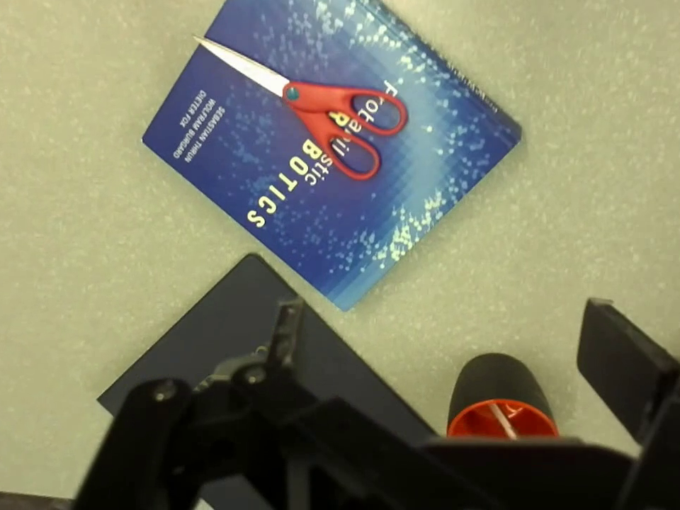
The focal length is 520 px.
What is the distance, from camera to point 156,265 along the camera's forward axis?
1.774 feet

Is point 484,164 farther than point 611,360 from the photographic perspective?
Yes

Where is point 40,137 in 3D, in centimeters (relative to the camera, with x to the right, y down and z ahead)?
(-29.8, -11.7, 51.8)

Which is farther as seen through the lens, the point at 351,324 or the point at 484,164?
the point at 351,324

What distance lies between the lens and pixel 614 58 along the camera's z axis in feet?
1.259

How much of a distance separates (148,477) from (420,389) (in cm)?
46.1

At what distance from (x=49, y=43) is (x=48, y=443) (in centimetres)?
49.6

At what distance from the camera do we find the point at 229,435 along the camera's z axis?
0.113 metres

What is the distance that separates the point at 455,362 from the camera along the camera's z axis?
50.2cm

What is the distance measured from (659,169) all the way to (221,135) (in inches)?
13.82

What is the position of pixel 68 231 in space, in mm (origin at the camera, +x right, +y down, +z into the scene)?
(-287, -24, 552)

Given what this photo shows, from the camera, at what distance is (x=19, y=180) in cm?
54.3

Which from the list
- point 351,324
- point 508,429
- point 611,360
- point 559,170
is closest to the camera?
point 611,360

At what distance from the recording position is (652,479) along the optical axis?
0.076 m

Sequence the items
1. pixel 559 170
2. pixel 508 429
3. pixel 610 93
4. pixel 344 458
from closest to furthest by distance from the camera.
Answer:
1. pixel 344 458
2. pixel 610 93
3. pixel 559 170
4. pixel 508 429

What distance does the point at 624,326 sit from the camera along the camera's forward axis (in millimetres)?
138

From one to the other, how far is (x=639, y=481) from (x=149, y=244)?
0.519 m

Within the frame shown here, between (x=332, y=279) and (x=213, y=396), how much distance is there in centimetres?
34.5

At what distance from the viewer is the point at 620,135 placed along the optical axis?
1.315 feet

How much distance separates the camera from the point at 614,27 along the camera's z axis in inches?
14.85

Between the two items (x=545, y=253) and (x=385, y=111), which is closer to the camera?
(x=385, y=111)

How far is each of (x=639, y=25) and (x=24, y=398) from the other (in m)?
0.760

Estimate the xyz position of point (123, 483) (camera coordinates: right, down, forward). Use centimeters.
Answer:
(-3.5, 3.7, 8.4)
